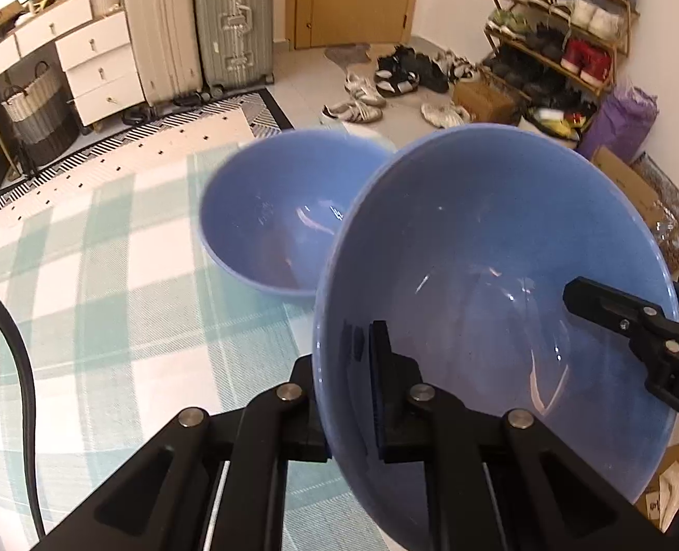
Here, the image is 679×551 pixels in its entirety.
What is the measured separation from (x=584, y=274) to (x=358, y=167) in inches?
9.49

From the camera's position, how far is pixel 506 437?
67 mm

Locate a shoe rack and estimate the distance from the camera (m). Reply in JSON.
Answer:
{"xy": [563, 26], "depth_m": 0.925}

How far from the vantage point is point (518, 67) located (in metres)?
1.312

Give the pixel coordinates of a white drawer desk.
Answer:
(91, 57)

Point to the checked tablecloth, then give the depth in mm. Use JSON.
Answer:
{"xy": [106, 285], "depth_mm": 311}

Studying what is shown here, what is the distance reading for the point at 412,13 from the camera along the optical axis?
198.9 cm

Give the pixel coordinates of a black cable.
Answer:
(18,353)

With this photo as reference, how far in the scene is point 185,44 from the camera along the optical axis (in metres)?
1.133

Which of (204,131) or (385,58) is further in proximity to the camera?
(385,58)

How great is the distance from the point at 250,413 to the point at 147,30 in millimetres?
1724

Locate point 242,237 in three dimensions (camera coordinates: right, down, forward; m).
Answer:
(-0.097, -0.037, 0.306)

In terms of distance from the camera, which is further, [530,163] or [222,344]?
[222,344]

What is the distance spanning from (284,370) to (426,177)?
0.710 feet

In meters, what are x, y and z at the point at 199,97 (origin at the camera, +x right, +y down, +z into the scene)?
(-0.804, -0.968, 1.445)

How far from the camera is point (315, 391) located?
0.291ft

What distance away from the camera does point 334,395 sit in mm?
90

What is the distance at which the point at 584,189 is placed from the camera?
0.142 m

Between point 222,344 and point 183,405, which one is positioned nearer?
point 183,405

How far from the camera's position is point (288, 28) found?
1.783 m
